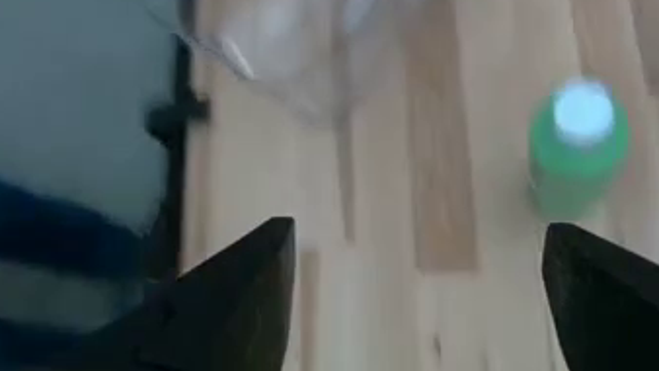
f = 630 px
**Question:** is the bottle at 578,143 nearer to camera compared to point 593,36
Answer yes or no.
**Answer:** Yes.

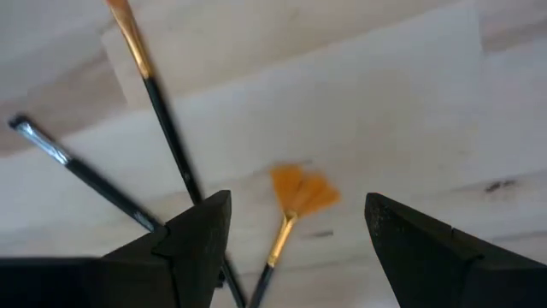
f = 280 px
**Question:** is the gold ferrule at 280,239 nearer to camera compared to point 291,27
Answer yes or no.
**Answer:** No.

